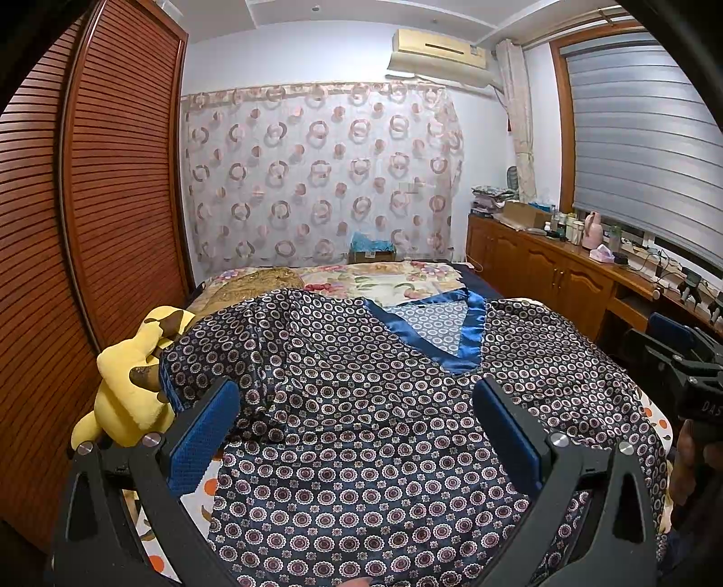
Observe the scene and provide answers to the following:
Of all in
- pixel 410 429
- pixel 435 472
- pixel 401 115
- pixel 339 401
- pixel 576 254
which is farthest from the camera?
pixel 401 115

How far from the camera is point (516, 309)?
475mm

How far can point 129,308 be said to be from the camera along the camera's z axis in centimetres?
71.1

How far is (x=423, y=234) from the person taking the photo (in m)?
2.133

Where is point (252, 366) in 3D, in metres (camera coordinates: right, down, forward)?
(-0.105, 0.065, 0.270)

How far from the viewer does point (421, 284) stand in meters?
1.277

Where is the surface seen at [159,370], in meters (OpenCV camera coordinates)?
(-0.231, 0.080, 0.266)

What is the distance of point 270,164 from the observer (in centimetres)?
180.1

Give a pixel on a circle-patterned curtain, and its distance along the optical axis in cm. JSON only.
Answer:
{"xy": [316, 180], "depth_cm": 190.4}

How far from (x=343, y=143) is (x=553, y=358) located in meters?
1.967

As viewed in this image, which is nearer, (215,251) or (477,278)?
(477,278)

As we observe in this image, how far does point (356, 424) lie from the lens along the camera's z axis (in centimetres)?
26.6

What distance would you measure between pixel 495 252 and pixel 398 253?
2.497 feet

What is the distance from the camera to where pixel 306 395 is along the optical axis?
0.286m

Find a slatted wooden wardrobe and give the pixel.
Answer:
[113,180]

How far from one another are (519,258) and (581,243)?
0.451 m

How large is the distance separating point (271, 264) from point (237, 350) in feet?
6.329

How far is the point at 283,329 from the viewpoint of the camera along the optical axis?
1.161ft

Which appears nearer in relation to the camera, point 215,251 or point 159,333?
point 159,333
